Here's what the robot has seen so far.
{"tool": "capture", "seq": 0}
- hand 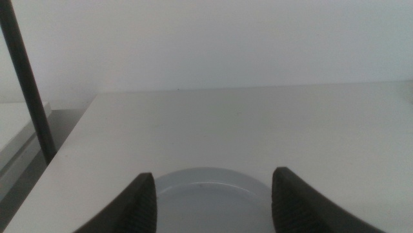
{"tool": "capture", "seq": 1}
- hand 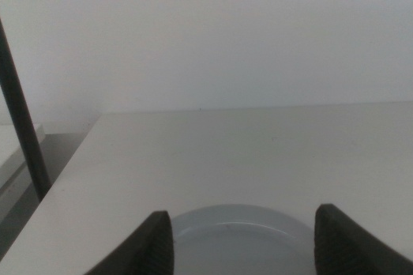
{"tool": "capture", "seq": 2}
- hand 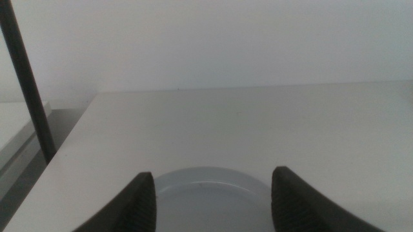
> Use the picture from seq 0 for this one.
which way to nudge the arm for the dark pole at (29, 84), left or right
left
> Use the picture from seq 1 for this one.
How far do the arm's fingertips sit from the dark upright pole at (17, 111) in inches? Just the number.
14.9
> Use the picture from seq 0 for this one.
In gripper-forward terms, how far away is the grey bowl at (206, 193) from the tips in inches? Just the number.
7.9
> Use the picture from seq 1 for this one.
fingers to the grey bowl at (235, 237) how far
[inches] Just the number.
9.6
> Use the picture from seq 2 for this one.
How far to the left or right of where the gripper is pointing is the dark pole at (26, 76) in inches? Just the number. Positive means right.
-9.6
